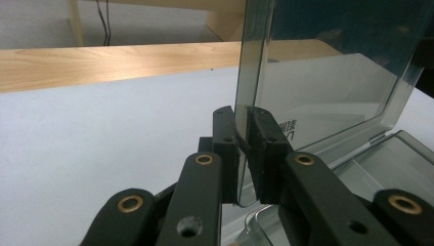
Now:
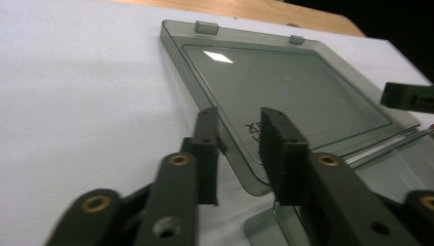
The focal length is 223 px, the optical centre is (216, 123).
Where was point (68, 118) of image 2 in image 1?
[85, 184]
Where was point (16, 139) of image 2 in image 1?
[50, 207]
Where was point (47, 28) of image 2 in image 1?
[63, 115]
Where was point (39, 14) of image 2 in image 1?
[56, 106]
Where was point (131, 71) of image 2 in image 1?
[129, 135]
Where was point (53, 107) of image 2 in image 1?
[73, 177]
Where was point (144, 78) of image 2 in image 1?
[140, 139]
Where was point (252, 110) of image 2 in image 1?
hidden
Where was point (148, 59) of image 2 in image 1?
[142, 123]
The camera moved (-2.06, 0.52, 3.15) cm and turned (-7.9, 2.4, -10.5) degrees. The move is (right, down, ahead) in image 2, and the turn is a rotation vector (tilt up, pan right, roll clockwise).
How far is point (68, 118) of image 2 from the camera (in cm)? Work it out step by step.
Same point in image 1: (85, 184)
Lens distortion: small
Without the rotation = (85, 184) rotated by (7.9, -2.4, 10.5) degrees = (69, 128)
Parallax in y = 128 - 118 = 10 px
Pixels from centre = 128 - 123 = 5 px
Depth = (focal length · move down - pixels from centre · move ahead) / parallax = (223 · 0.52 - 5 · 3.15) / 10 = (115.96 - 15.75) / 10 = 100.21 / 10 = 10.0 cm
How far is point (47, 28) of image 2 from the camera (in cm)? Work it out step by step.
Same point in image 1: (63, 115)
Lens distortion: small
Without the rotation = (63, 115) rotated by (7.9, -2.4, 10.5) degrees = (52, 53)
Parallax in y = 53 - 28 = 25 px
Pixels from centre = 53 - 123 = -70 px
Depth = (focal length · move down - pixels from centre · move ahead) / parallax = (223 · 0.52 - (-70) · 3.15) / 25 = (115.96 - (-220.5)) / 25 = 336.46 / 25 = 13.5 cm
